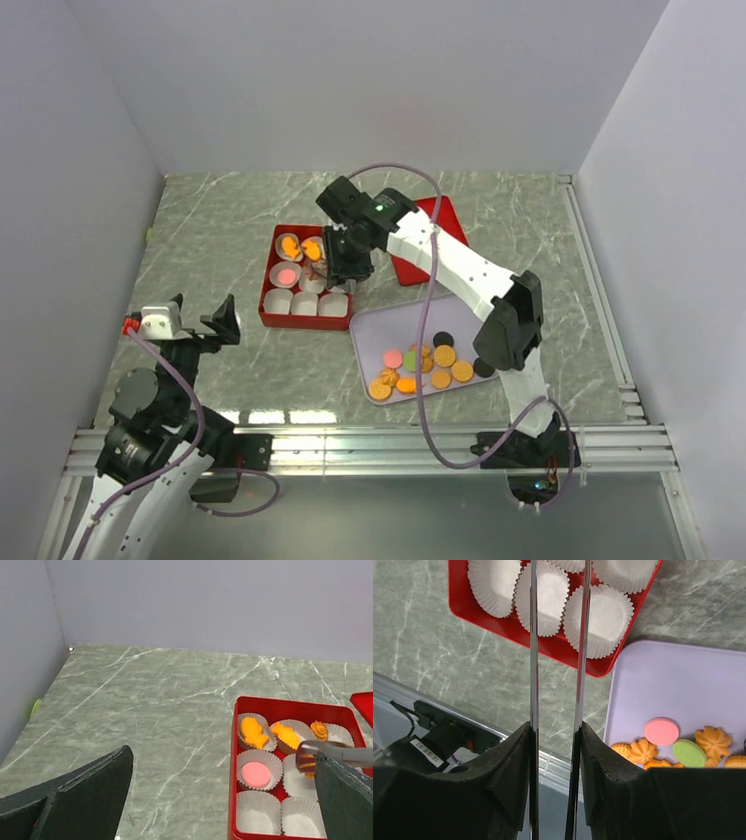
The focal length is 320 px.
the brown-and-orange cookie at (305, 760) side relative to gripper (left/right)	right
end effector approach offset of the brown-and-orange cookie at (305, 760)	16 centimetres
